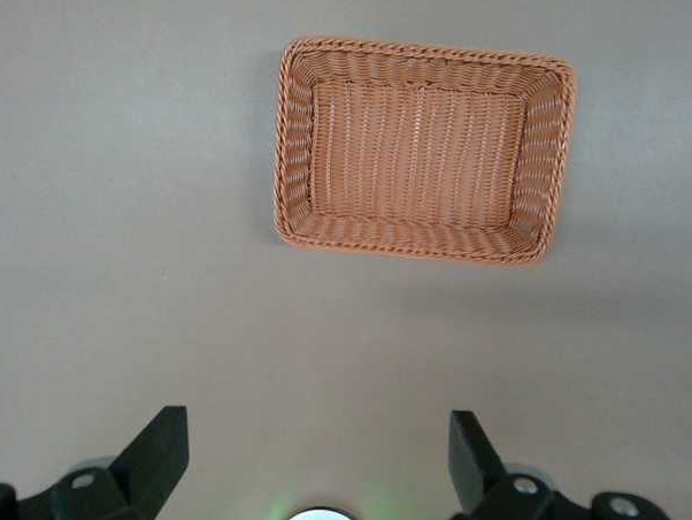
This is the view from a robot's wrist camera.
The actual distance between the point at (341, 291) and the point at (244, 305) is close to 5.6 inches.
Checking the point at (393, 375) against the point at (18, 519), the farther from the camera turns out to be the point at (393, 375).
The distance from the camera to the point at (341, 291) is 25.0 inches.
